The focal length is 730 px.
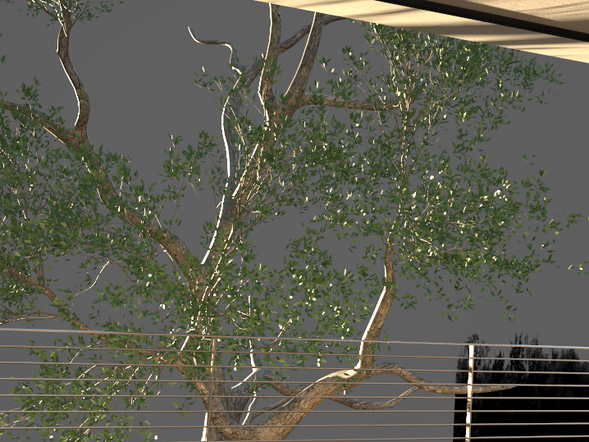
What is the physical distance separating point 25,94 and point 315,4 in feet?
19.3

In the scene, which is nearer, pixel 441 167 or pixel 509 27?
pixel 509 27

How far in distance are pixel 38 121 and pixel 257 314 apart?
138 inches

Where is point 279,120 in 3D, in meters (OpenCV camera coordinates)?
(-0.24, -1.66, 11.92)

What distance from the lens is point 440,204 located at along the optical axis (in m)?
6.36

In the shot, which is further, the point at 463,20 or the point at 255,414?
the point at 255,414

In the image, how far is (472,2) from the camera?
3350mm

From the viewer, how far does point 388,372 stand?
458 inches

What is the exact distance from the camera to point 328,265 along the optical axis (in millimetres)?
8093

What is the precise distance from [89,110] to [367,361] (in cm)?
535

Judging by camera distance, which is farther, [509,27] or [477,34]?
[477,34]

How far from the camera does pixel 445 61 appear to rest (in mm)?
8066

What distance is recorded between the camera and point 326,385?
430 inches

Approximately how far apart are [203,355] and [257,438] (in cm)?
472

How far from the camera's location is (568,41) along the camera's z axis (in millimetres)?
3949

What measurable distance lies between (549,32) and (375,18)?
37.5 inches

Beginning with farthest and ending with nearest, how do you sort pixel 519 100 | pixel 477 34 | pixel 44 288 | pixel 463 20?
pixel 44 288, pixel 519 100, pixel 477 34, pixel 463 20

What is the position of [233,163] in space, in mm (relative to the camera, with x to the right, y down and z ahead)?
(-1108, -1051, 13296)

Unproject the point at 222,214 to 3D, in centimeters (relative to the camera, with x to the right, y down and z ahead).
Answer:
(-123, -12, 1257)

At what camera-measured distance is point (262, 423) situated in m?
11.1

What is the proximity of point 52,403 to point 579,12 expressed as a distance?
19.7 feet

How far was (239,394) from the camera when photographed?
40.9 feet

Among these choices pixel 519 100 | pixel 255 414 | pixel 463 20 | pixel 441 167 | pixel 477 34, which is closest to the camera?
pixel 463 20
